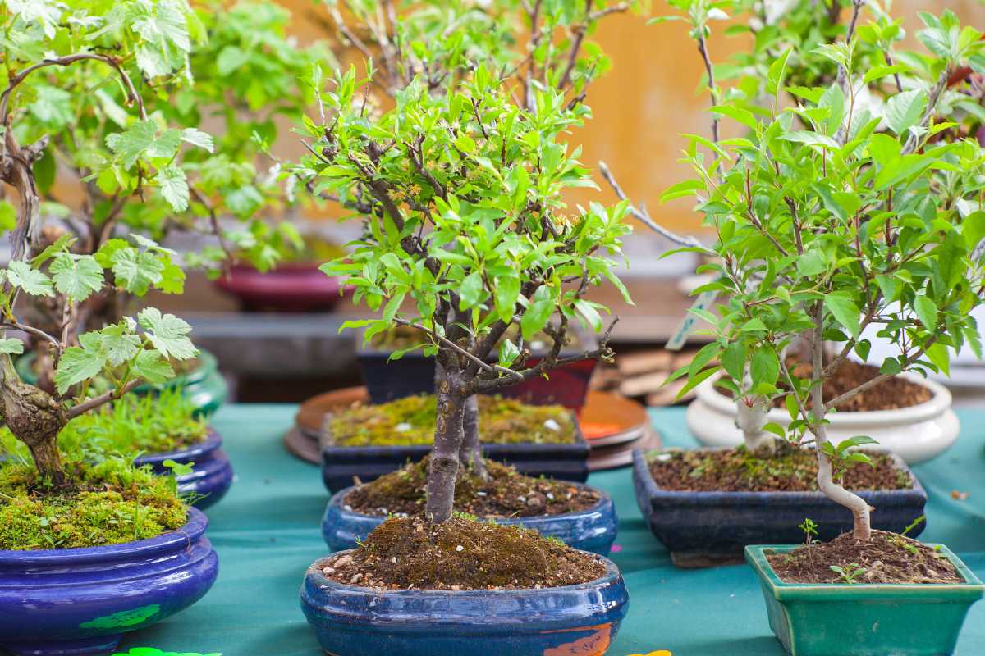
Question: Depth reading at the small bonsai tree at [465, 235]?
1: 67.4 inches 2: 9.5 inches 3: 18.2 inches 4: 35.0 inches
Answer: 4

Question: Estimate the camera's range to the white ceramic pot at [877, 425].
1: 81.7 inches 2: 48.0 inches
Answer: 2

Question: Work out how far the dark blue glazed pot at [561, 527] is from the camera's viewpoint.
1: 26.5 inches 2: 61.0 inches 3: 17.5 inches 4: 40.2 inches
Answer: 4

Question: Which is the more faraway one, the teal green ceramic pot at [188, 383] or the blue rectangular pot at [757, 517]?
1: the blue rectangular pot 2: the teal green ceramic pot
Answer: 2

